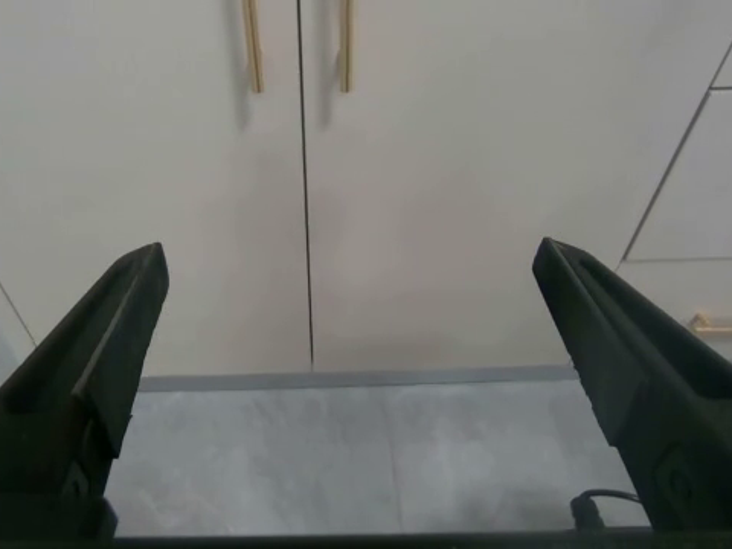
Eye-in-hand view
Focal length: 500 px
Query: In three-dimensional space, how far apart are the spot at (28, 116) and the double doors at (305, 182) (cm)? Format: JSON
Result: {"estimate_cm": 29.2}
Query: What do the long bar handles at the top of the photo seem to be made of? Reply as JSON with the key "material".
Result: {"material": "metal"}
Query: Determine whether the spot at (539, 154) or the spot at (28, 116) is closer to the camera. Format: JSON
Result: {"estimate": "spot at (28, 116)"}
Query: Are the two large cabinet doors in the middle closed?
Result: Yes, both closed
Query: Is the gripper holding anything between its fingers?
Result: No, nothing
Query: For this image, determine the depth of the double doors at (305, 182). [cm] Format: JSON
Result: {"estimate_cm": 55.6}
